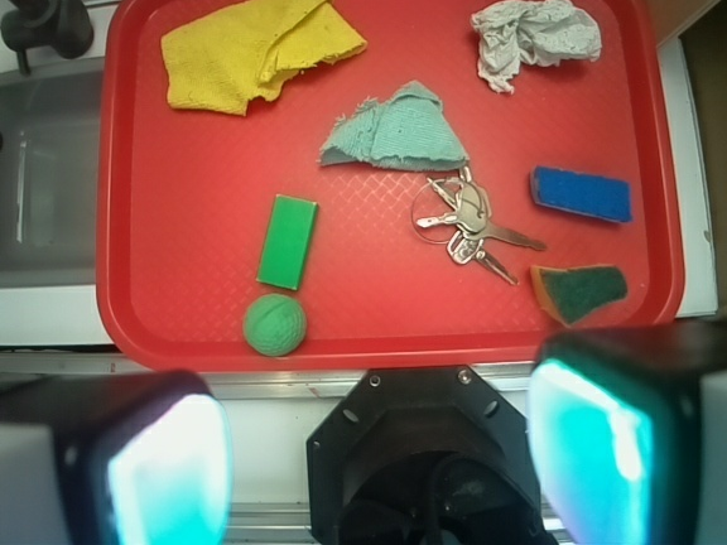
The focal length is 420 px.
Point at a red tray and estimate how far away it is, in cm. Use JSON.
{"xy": [126, 192], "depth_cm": 29.3}
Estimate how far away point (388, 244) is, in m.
0.294
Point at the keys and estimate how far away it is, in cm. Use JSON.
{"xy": [470, 223], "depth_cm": 29.3}
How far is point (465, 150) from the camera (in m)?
0.278
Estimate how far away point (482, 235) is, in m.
0.293
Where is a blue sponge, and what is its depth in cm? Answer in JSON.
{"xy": [581, 193], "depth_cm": 27.9}
